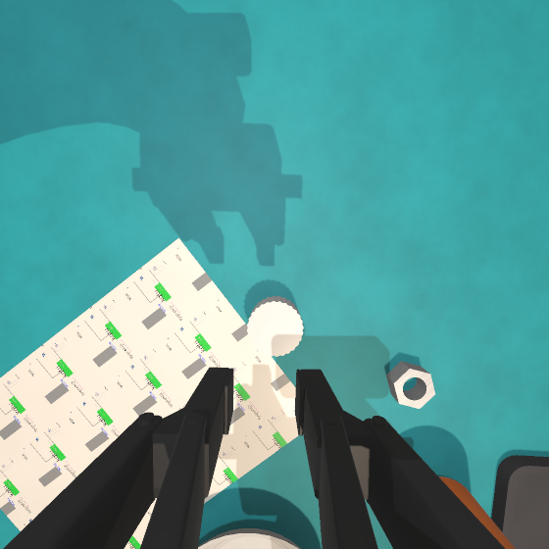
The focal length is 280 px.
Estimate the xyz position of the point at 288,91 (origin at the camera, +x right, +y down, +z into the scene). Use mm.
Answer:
(12, -156, 238)

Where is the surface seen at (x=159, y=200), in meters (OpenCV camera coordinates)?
(-0.101, -0.065, 0.246)

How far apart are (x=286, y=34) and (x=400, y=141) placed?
0.131 meters

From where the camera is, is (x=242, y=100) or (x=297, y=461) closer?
(x=242, y=100)

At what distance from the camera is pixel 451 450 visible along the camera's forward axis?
260 millimetres

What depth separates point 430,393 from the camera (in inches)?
9.41

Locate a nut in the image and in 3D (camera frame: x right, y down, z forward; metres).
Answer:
(417, 391), at (0.127, 0.104, 0.249)

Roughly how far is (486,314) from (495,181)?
0.116 metres

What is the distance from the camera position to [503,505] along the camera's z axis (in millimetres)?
252

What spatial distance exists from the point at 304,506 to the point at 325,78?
0.387m

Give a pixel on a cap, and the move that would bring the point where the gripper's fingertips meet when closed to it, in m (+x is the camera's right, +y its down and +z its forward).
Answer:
(274,326), offset (0.005, -0.012, 0.093)

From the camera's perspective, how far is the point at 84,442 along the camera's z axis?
0.861 feet

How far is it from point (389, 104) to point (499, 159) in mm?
106

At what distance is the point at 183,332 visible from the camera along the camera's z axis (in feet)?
0.833

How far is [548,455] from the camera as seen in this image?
26.0cm

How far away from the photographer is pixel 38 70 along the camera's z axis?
23.9 cm

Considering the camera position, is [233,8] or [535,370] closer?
[233,8]

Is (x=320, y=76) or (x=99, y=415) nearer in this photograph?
(x=320, y=76)

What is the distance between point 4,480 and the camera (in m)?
0.266
